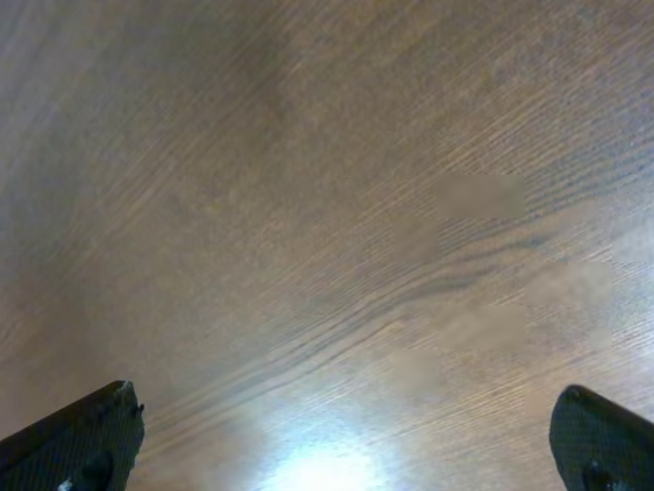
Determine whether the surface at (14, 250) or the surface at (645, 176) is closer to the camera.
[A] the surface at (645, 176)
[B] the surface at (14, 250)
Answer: [A] the surface at (645, 176)
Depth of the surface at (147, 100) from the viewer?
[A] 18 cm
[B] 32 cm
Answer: [B] 32 cm
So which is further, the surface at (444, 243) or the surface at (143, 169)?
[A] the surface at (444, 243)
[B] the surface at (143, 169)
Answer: [B] the surface at (143, 169)
